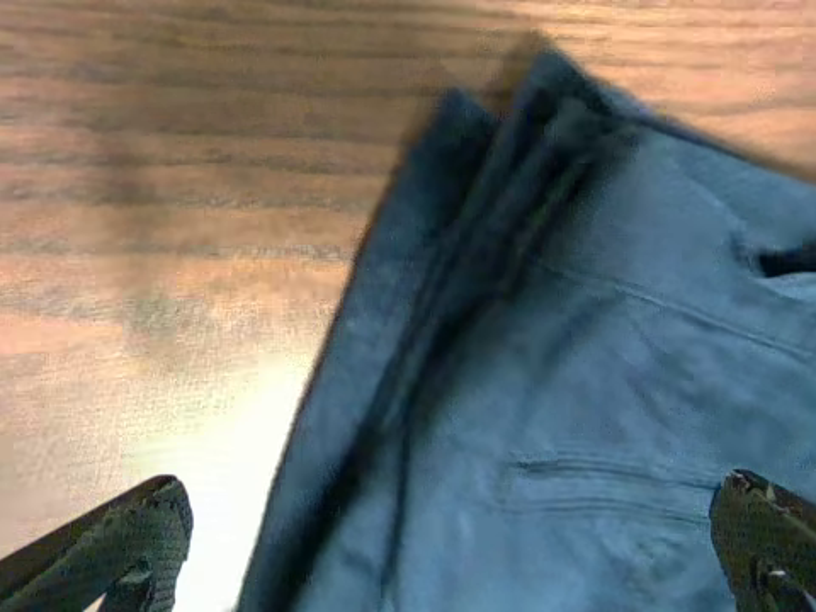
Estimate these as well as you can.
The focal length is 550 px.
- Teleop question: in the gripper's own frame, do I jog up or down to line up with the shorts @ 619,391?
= down
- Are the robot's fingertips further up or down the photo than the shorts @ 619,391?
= down
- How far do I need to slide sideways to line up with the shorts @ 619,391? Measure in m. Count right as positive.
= +0.063
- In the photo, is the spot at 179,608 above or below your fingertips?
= below
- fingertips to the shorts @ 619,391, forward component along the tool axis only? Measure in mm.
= 101
